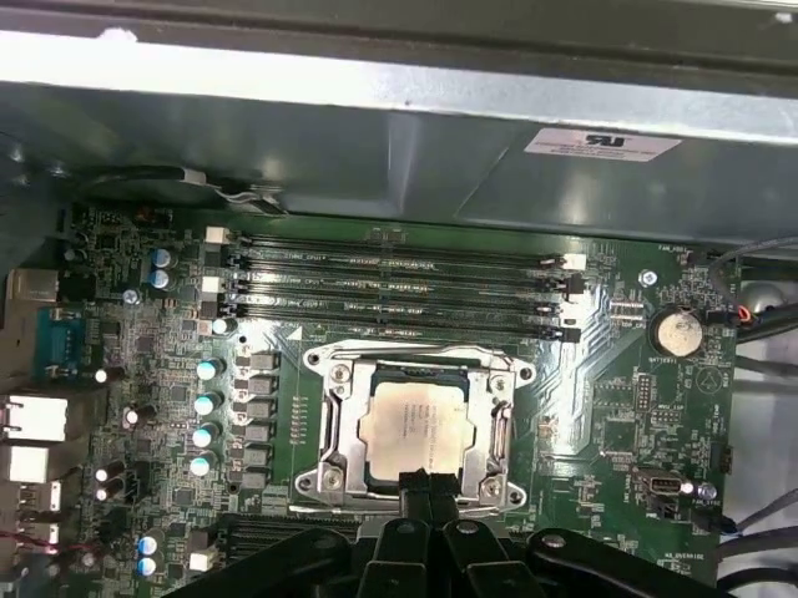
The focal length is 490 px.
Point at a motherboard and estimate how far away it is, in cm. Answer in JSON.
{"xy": [289, 361], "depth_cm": 22.2}
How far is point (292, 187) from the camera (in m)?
0.19
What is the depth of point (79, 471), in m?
0.22
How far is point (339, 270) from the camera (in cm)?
22.1
